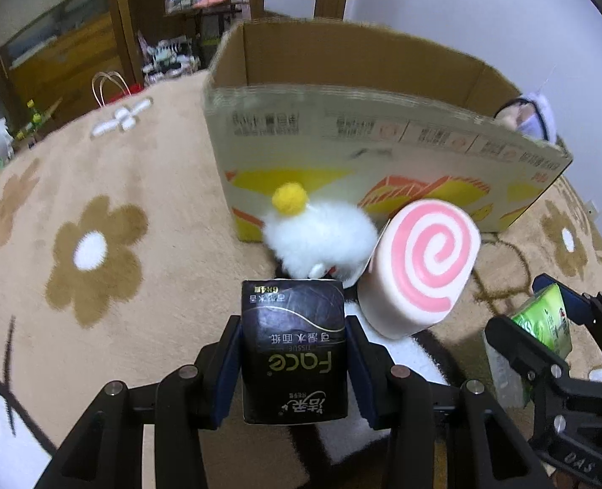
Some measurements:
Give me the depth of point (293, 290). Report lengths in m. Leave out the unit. 0.111
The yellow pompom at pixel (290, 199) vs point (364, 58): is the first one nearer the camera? yes
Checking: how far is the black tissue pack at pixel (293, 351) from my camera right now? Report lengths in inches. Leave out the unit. 3.9
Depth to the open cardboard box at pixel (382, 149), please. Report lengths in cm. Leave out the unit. 10.8
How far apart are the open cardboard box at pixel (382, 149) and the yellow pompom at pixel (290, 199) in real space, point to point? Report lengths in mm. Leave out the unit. 48
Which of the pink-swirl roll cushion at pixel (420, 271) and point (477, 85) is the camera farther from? point (477, 85)
